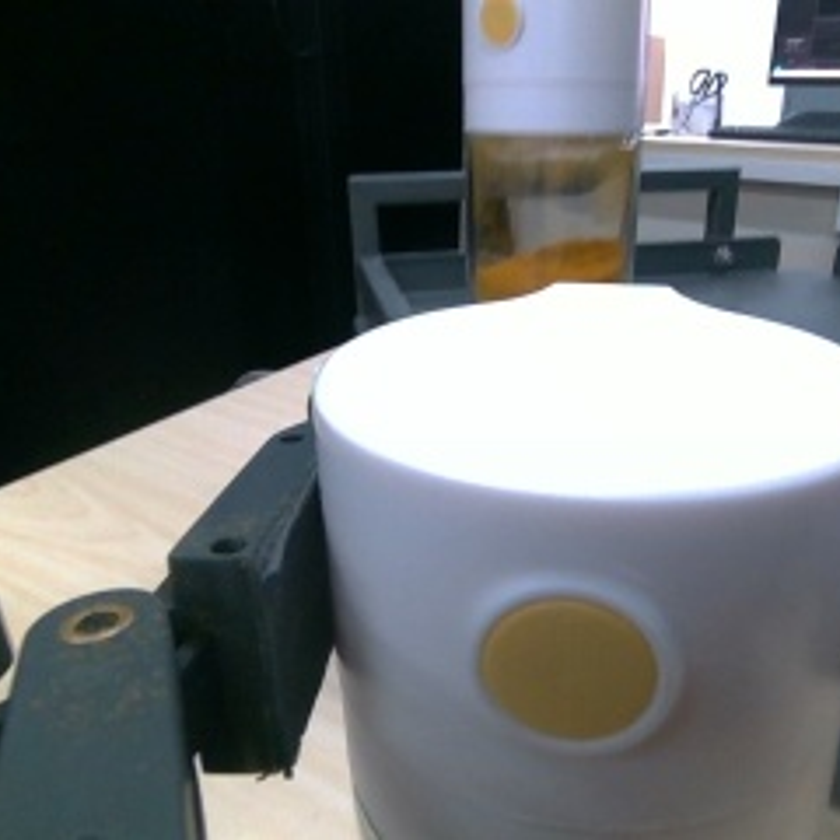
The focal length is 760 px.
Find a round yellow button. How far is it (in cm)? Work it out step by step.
Pixel: (568, 663)
Opposite edges: (481, 670), (656, 670)
Size in the image = 656 − 481 = 175 px
Real size ≈ 1.5 cm
Distance from the camera = focal length × real size / size in the image = 760 × 1.5 / 175 = 6.5 cm
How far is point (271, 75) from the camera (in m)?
1.545
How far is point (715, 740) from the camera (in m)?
0.068
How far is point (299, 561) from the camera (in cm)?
7.8
